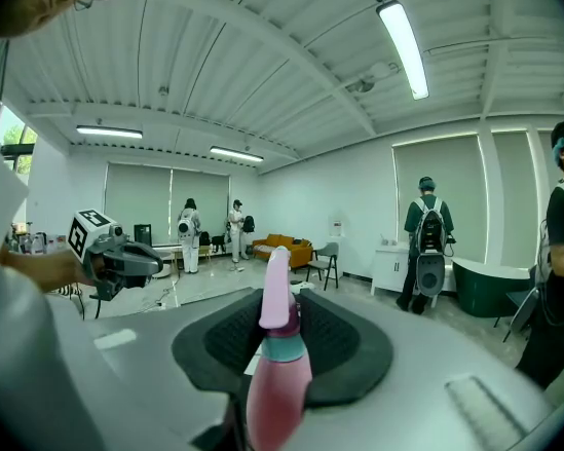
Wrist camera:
| depth order the spot at column 396, row 221 vs the spot at column 237, row 163 - farther | The spot at column 237, row 163 |
| extra depth of the spot at column 283, row 160 over the spot at column 257, row 117 | 2.0 metres |
| distance from camera to the spot at column 360, row 219 | 2.9 metres |
| sensor-to-spot at column 294, row 128 distance | 2.7 metres |
